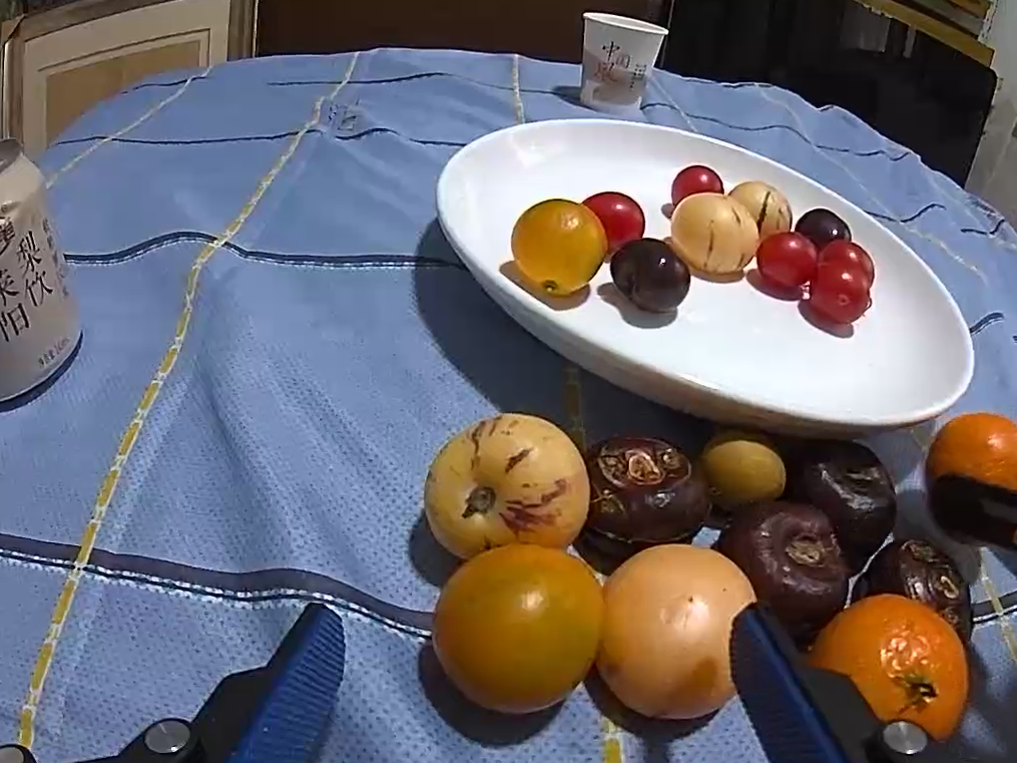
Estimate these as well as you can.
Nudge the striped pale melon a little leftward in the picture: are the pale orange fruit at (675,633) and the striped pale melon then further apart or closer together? further apart
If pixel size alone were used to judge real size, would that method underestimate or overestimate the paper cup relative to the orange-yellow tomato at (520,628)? underestimate
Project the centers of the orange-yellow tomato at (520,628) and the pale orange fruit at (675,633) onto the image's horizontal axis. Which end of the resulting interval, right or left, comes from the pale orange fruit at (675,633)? right
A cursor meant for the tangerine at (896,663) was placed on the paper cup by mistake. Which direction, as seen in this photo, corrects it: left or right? right
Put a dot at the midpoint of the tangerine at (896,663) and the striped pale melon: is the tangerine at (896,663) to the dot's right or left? right
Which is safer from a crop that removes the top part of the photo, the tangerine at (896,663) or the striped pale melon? the tangerine
